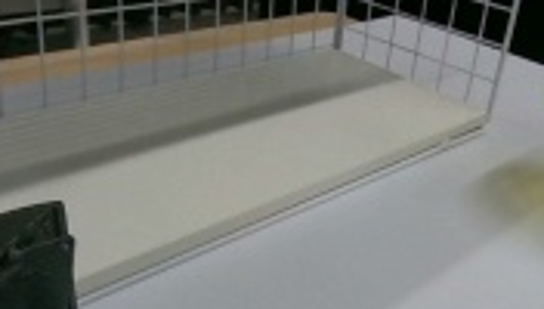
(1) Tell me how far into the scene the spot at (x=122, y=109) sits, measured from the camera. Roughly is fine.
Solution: About 42 cm from the camera.
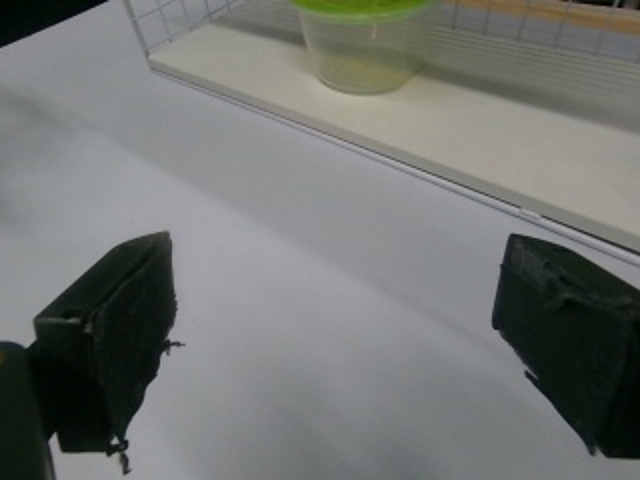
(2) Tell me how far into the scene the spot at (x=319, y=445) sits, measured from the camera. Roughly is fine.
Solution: About 17 cm from the camera.
